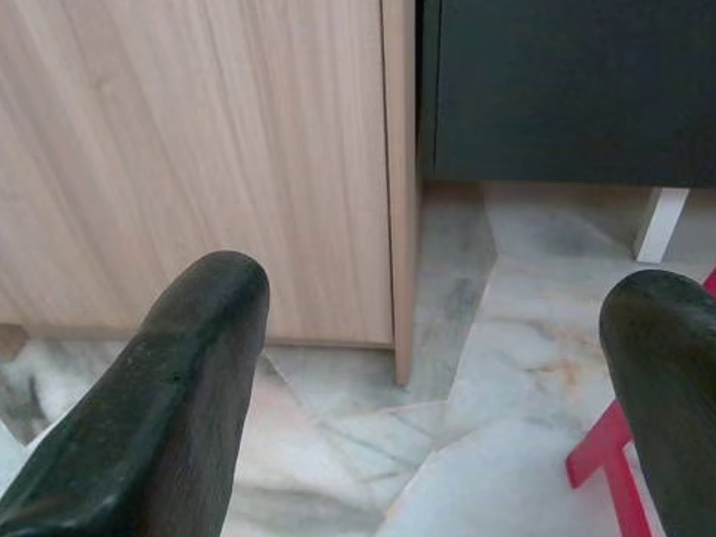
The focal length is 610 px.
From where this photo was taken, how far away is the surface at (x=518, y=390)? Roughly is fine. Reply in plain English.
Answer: From the lens, the surface at (x=518, y=390) is about 0.81 m away.
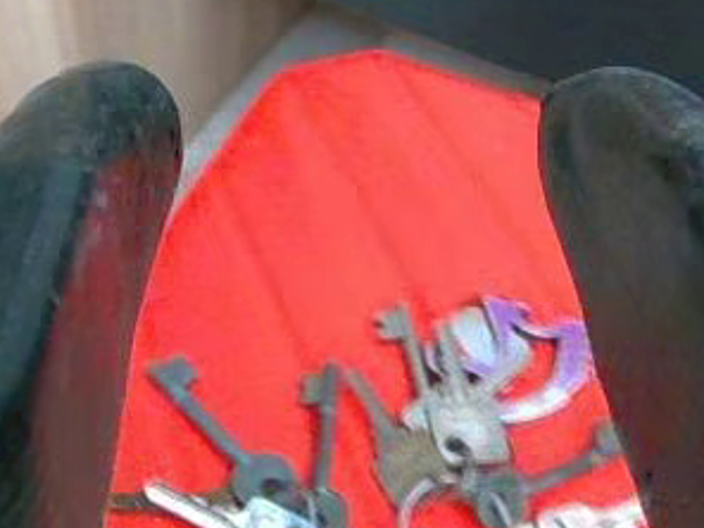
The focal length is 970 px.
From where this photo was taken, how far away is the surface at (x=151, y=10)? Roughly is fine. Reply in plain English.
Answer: From the lens, the surface at (x=151, y=10) is about 0.83 m away.
